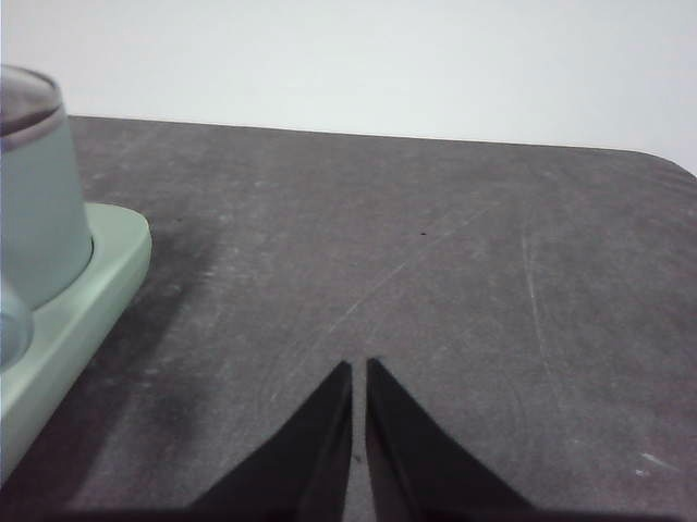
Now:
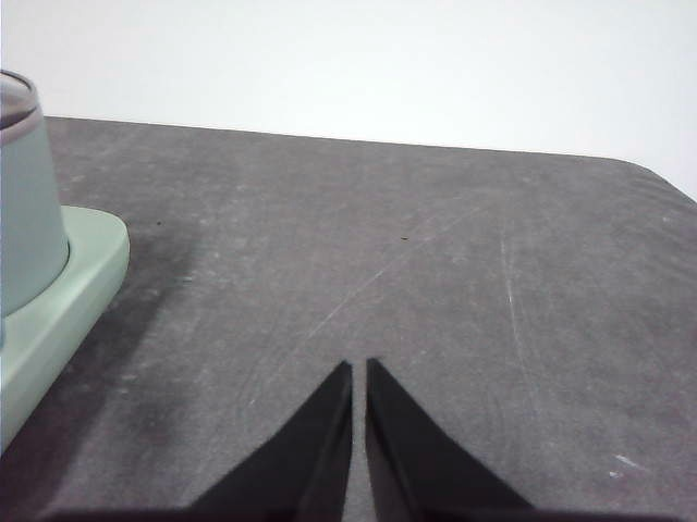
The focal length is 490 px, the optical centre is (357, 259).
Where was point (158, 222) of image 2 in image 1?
[178, 218]
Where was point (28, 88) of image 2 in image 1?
[52, 87]
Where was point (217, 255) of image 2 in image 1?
[236, 250]
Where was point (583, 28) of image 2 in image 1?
[604, 19]
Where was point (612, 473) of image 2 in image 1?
[638, 471]
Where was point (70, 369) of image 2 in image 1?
[94, 363]
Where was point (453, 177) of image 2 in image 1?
[472, 172]
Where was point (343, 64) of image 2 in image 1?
[360, 59]
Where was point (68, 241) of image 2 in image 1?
[91, 238]
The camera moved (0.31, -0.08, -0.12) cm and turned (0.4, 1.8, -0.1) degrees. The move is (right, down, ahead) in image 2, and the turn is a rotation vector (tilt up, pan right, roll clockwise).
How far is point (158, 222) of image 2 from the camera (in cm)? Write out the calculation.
Match in image 1: (178, 218)
Lens distortion: small
Corrected for the turn = (178, 218) rotated by (-0.4, -1.8, 0.1) degrees = (161, 221)
Shift in x = 161 − 158 = 3 px, too small to triangulate
Depth ≈ 45.5 cm
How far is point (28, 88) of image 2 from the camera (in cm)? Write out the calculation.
Match in image 1: (52, 87)
Lens distortion: small
Corrected for the turn = (52, 87) rotated by (-0.4, -1.8, 0.1) degrees = (31, 87)
Shift in x = 31 − 28 = 3 px, too small to triangulate
Depth ≈ 25.4 cm
